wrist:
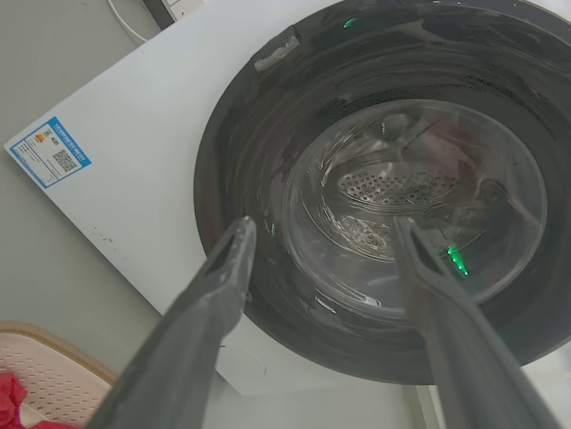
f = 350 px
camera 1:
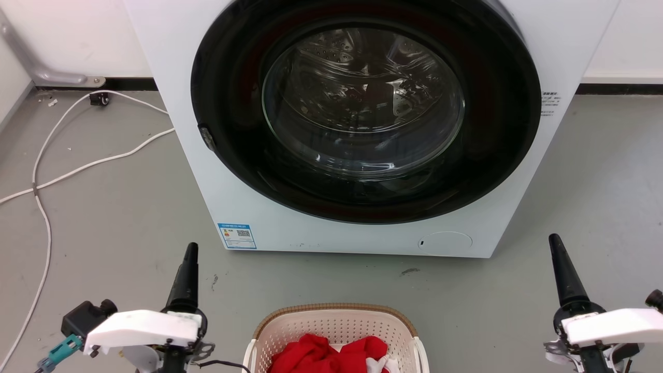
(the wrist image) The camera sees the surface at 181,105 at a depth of 41.3 cm.
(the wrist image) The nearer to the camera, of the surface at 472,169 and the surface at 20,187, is the surface at 472,169.
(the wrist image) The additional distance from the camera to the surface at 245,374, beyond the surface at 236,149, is 29.9 cm.
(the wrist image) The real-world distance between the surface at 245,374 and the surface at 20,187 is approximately 48.6 cm.
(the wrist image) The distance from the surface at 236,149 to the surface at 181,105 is 9.0 cm.
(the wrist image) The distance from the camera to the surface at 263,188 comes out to 41.3 cm.
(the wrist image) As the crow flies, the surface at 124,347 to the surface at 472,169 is 58.2 cm.
